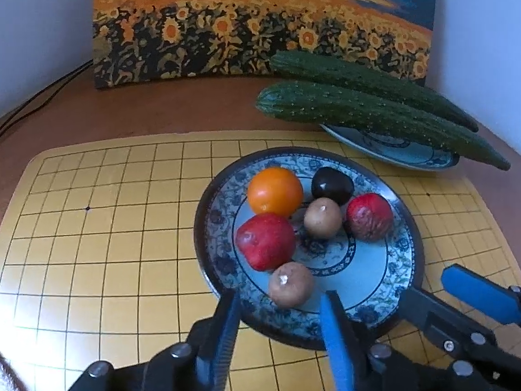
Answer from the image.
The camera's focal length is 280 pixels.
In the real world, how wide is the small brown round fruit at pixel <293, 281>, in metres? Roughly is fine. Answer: 0.02 m
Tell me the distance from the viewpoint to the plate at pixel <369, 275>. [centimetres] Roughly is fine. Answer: 17 cm
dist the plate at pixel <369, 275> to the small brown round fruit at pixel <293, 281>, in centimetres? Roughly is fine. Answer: 6 cm
